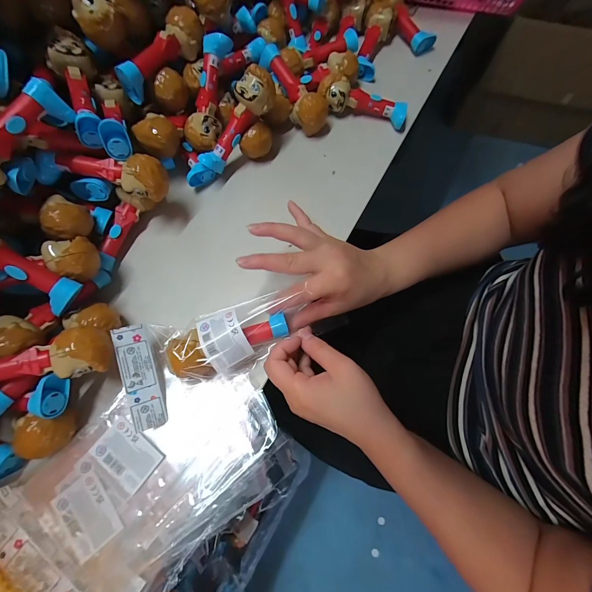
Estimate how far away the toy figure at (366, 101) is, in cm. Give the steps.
Opposite edges: (318, 86), (405, 125)
Physical size ≈ 13.3 cm
Apparent size = √((405 - 318)² + (125 - 86)²) = 95 px
Focal length ≈ 290 px
Depth = focal length × physical size / apparent size = 290 × 13.3 / 95 = 40.6 cm
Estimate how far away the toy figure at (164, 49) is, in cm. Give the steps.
Opposite edges: (199, 17), (126, 94)
Physical size ≈ 12.0 cm
Apparent size = √((199 - 126)² + (94 - 17)²) = 106 px
Depth = focal length × physical size / apparent size = 290 × 12.0 / 106 = 32.8 cm
